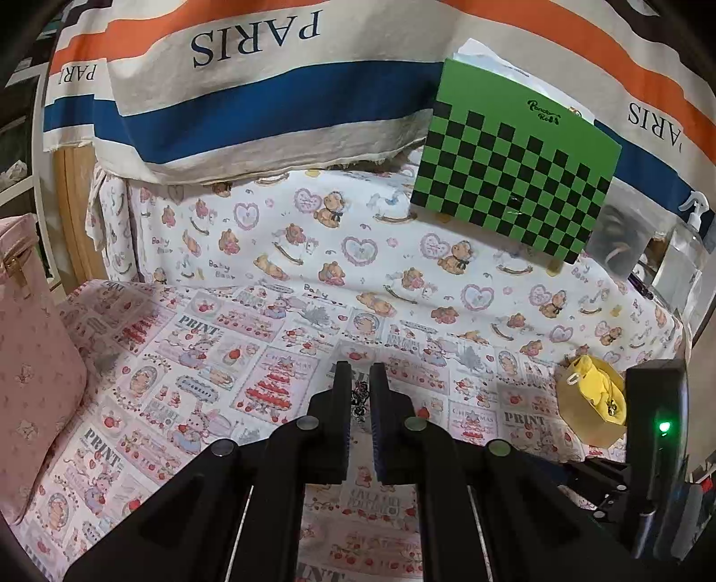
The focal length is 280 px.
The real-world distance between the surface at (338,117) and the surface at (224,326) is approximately 0.23 m.
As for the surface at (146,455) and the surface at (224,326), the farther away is the surface at (224,326).
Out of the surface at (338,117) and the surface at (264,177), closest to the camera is the surface at (338,117).
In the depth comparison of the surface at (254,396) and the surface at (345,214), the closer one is the surface at (254,396).
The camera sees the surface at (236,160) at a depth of 0.23 m.
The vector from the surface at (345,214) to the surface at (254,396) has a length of 0.18 m.
